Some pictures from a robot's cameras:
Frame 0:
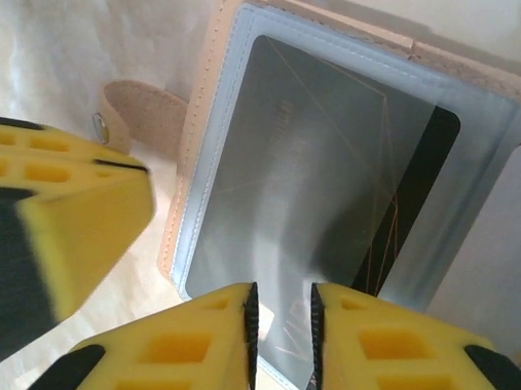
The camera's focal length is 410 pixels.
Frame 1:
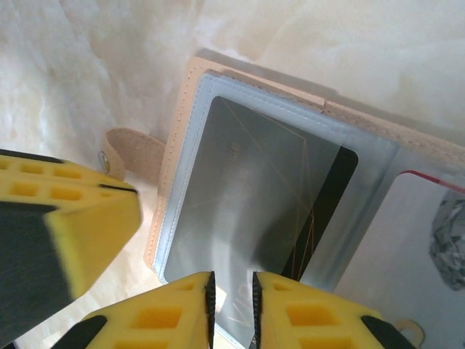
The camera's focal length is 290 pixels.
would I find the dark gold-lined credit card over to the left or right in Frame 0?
Right.
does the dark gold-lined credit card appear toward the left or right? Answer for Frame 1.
Right.
